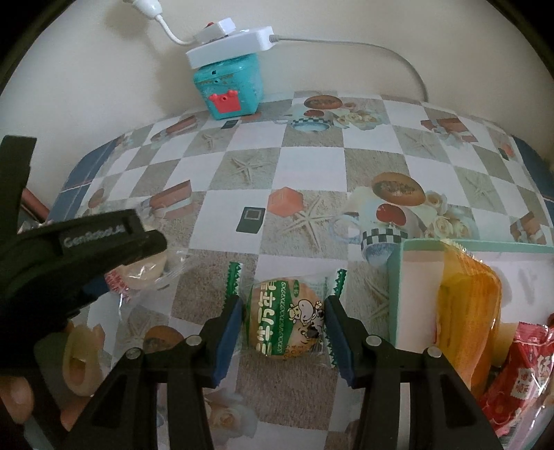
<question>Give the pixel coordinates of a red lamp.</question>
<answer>The camera can't see the red lamp from here.</answer>
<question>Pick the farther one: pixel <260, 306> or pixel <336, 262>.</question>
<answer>pixel <336, 262></answer>
